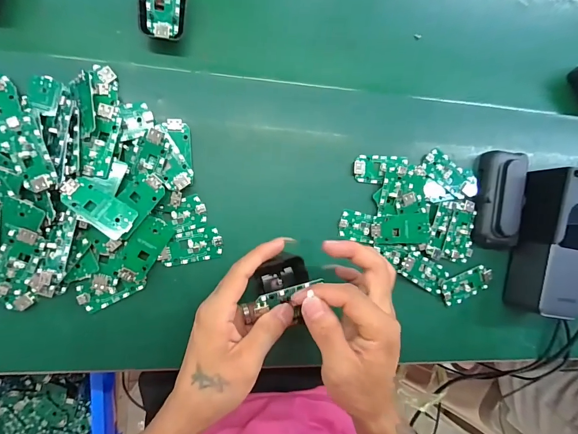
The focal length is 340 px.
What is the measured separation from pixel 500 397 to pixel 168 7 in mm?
857

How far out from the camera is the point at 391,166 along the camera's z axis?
1.229 feet

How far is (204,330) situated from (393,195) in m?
0.242

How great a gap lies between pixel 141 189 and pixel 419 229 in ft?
0.935

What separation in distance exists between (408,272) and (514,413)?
50.9cm

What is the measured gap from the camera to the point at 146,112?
1.015 feet

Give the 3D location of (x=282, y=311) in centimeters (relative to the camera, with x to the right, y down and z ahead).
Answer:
(-0.6, 7.8, 27.1)

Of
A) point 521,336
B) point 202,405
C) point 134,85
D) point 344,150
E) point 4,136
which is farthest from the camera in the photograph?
point 521,336

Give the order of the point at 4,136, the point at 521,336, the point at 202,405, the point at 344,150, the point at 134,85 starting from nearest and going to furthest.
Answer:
the point at 202,405, the point at 4,136, the point at 134,85, the point at 344,150, the point at 521,336

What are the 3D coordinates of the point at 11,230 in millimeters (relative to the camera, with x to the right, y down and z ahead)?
(-239, 12, 277)

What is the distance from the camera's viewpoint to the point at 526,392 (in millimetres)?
616

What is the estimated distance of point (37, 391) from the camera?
58.0 centimetres

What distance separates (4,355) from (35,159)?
184 millimetres

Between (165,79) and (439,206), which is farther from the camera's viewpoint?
(439,206)

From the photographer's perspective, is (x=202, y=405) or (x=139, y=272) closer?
(x=202, y=405)

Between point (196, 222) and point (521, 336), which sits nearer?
point (196, 222)

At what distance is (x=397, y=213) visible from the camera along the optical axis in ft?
1.216

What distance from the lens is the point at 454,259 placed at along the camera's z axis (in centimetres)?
39.1

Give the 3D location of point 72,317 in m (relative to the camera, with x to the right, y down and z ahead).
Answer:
(-0.203, 0.095, 0.299)

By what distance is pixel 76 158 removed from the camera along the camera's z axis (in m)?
0.291

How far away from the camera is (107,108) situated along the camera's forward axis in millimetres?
300

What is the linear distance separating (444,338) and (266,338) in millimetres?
255

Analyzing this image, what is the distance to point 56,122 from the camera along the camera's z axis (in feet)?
0.964
